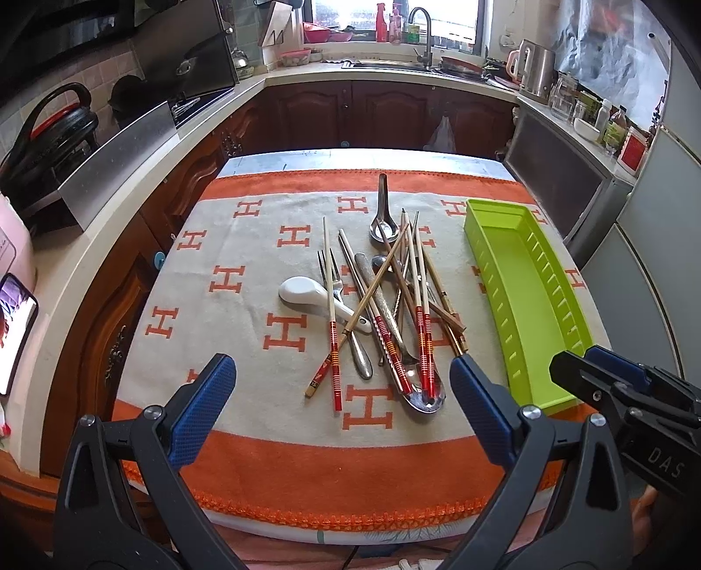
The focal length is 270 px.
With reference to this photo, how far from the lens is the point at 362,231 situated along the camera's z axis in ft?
1.252

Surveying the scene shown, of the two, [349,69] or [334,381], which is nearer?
[334,381]

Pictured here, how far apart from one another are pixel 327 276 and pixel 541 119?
1.031 metres

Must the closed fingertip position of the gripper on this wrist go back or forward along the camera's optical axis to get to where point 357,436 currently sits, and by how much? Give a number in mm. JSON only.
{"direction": "forward", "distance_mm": 85}

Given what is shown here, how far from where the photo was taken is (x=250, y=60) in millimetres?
878

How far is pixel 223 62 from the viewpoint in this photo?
27.13 inches

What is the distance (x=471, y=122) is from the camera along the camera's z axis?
945 millimetres

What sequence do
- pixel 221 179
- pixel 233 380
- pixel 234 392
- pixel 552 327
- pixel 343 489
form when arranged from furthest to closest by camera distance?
pixel 221 179 > pixel 552 327 > pixel 234 392 > pixel 343 489 > pixel 233 380

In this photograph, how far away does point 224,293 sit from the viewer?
1.043 ft

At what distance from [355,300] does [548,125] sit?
984mm

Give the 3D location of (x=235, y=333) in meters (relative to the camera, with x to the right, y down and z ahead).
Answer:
(-0.123, 0.066, 0.284)

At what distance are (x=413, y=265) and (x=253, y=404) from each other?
235 millimetres

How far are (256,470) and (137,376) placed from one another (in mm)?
187

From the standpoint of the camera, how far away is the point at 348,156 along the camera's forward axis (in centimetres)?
53.7

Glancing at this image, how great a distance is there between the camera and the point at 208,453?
7.78 inches

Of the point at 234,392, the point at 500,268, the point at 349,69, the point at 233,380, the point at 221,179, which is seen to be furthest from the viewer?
the point at 349,69

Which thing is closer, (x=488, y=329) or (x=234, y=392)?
(x=234, y=392)

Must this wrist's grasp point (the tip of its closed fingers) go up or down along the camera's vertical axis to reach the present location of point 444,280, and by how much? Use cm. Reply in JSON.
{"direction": "up", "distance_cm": 2.8}

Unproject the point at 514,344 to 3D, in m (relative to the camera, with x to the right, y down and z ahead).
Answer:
(0.177, 0.072, 0.233)

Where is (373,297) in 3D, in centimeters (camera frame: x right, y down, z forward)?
(3.4, 2.5, 30.2)

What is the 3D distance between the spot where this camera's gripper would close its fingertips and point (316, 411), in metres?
0.140

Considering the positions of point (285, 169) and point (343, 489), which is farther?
point (285, 169)

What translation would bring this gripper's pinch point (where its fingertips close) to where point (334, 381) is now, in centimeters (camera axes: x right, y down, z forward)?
(-0.8, 6.3, 10.7)

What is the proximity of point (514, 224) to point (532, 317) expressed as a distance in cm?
17.3

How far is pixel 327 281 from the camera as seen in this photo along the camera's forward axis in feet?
1.025

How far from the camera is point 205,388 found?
0.275ft

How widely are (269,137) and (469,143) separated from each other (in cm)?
88.8
